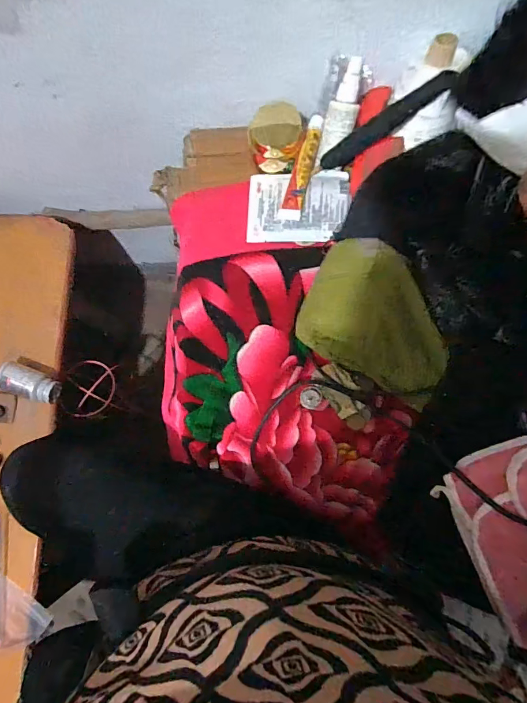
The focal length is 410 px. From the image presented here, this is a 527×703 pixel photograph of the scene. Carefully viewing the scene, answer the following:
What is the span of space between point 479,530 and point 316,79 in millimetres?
530

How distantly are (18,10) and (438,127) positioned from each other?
474 mm

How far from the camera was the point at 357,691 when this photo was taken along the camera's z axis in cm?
19.6

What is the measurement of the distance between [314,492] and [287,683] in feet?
0.967

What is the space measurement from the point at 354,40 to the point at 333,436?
0.443 meters

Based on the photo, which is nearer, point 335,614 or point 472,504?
point 335,614

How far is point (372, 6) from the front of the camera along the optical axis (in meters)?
0.475

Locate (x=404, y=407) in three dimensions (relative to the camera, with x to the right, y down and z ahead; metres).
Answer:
(0.150, 0.067, 0.471)

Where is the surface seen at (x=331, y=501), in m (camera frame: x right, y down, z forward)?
(0.077, 0.185, 0.491)

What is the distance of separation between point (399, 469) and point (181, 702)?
13.54 inches

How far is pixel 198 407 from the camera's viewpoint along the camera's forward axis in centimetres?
52.6

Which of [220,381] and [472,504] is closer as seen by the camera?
[472,504]

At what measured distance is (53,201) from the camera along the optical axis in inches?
31.19

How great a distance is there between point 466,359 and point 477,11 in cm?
35.2

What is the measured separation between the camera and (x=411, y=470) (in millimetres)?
472

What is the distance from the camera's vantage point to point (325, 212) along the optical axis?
525 millimetres

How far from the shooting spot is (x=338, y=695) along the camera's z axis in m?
0.193

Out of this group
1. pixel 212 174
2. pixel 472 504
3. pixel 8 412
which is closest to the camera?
pixel 472 504

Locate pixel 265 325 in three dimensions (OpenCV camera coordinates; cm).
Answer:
(-0.3, -2.6, 49.1)

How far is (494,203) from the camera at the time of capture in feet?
1.344

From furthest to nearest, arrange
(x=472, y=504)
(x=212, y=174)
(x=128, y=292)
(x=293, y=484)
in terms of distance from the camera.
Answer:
(x=128, y=292) > (x=212, y=174) > (x=293, y=484) > (x=472, y=504)

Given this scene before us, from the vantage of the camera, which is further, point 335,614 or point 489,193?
point 489,193

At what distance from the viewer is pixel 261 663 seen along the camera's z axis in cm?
20.4
